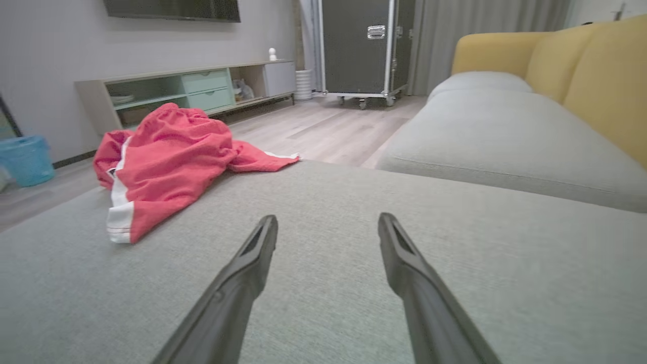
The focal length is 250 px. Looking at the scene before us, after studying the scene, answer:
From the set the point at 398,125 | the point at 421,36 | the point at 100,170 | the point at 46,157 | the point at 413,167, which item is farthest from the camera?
the point at 421,36

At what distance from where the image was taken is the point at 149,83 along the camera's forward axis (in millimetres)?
1944

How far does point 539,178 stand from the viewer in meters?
0.469

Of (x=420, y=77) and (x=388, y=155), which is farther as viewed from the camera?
(x=420, y=77)

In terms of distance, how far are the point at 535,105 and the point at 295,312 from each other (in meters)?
1.139

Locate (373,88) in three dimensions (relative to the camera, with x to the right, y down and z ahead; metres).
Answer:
(0.507, -1.149, 2.514)

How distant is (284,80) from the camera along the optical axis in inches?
111.42

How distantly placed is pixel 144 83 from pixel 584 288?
256.5cm

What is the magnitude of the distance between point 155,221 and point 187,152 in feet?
0.373

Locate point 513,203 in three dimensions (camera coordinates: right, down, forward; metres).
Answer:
(0.243, 0.002, 0.314)

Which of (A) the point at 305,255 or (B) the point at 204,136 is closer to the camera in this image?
(A) the point at 305,255

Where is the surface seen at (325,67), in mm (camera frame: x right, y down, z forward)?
(22, -1428, 2630)

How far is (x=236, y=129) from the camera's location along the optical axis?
2212 mm

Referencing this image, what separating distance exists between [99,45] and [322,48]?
6.063ft

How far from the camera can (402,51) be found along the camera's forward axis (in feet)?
8.706

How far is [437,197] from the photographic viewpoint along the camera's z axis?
0.329 m

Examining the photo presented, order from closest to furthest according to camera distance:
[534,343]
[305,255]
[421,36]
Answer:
[534,343] < [305,255] < [421,36]

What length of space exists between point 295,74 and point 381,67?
1.094 metres

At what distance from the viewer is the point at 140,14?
1.724 m

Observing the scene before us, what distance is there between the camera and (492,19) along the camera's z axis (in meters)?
2.687

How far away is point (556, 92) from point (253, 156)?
162.5cm

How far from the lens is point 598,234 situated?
25.2cm
